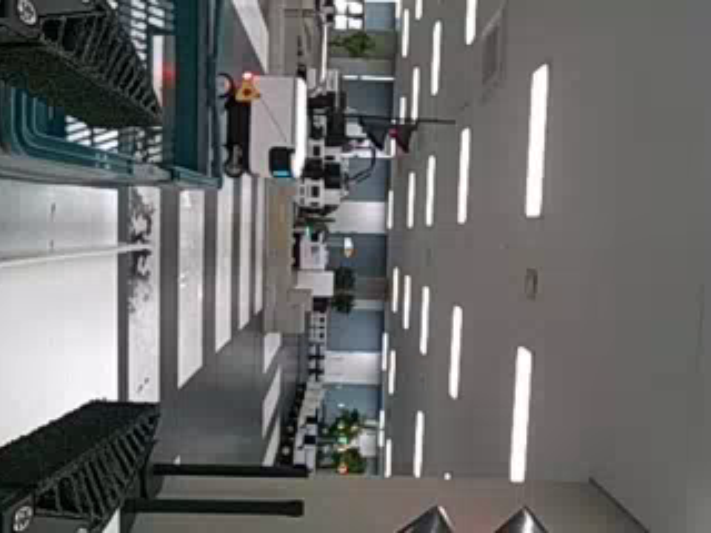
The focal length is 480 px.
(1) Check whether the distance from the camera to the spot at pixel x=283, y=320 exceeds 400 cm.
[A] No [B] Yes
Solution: B
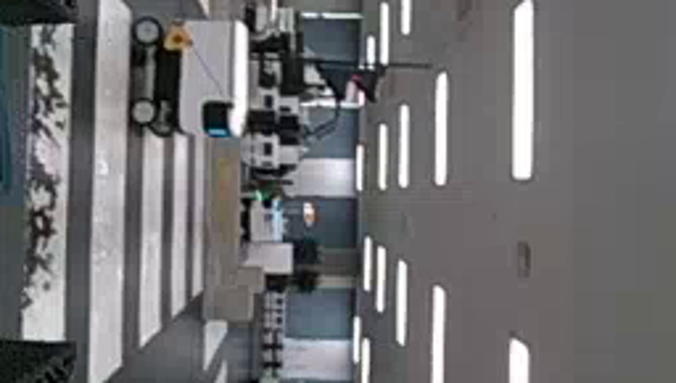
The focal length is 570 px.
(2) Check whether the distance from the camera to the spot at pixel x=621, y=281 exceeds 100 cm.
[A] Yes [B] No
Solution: A
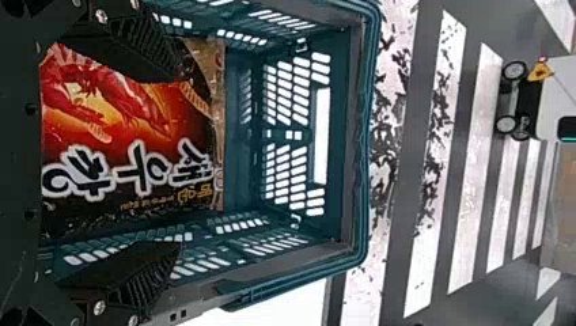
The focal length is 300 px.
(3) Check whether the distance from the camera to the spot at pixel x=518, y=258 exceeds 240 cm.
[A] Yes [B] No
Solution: A
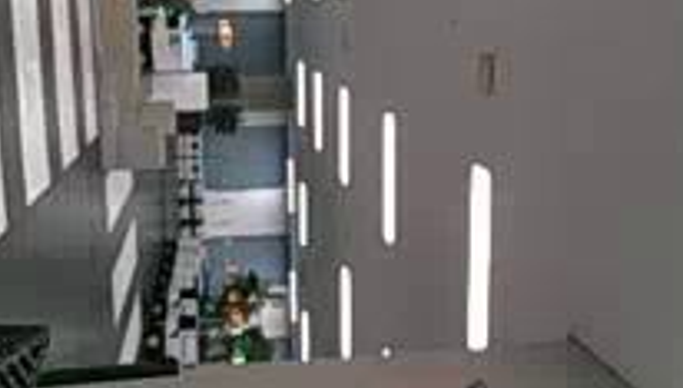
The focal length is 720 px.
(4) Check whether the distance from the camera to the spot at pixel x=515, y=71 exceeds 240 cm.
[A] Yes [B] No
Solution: A
